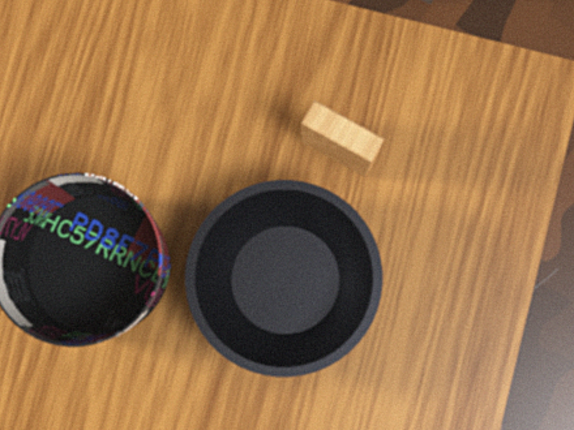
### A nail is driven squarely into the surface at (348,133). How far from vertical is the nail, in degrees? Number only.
0

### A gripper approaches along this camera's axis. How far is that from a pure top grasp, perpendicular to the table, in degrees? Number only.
6

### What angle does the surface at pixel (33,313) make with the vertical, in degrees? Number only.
5

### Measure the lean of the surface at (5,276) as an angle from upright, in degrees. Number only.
4

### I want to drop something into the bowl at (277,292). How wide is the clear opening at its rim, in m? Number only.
0.085

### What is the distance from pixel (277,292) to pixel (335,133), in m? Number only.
0.091

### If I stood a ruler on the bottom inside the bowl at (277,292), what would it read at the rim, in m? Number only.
0.030

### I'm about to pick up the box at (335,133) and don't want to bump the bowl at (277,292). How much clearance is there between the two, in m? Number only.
0.020

